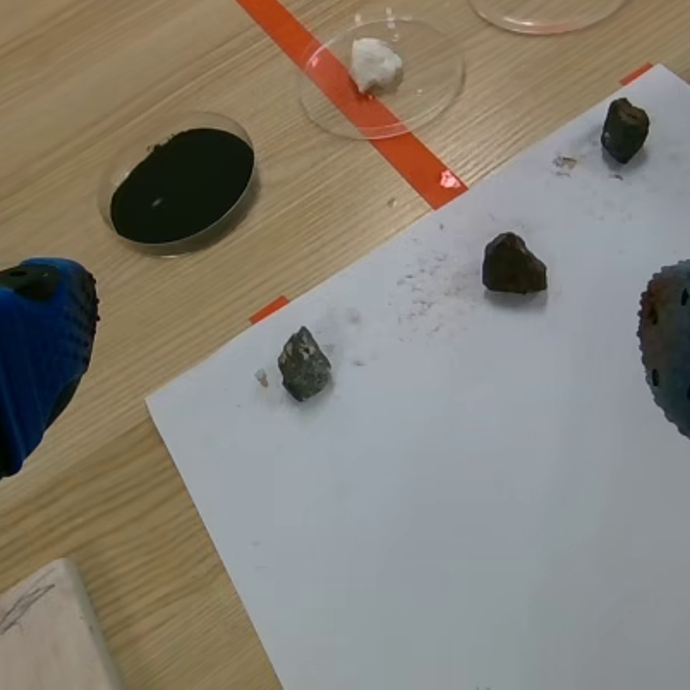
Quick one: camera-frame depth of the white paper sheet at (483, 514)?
Somewhere near 25.0 cm.
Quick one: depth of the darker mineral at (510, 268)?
Somewhere near 27.9 cm.
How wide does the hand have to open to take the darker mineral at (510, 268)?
Something like 2.4 cm.
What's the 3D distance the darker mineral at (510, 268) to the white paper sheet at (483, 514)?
The distance is about 9.8 cm.
